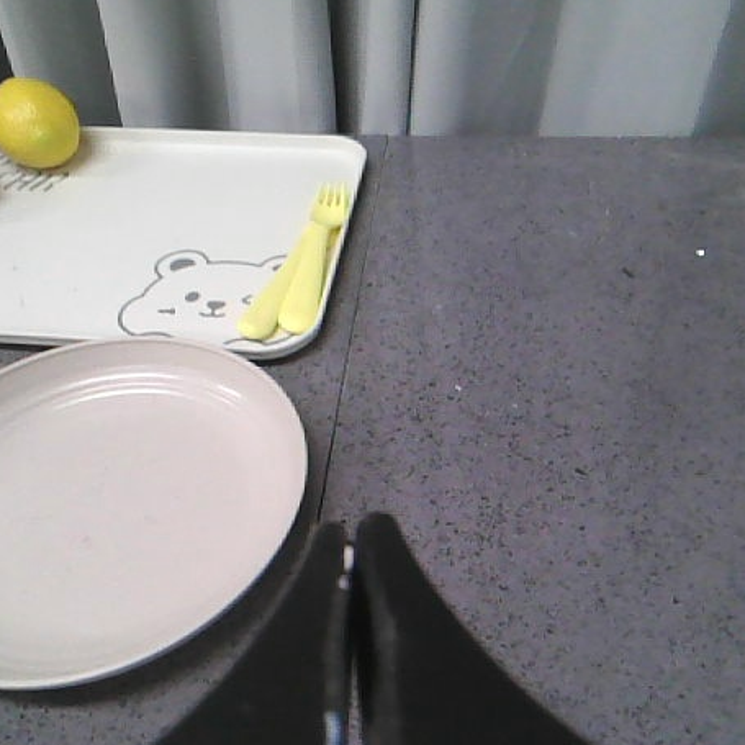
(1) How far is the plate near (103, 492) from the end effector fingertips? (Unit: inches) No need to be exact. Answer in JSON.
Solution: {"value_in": 12}
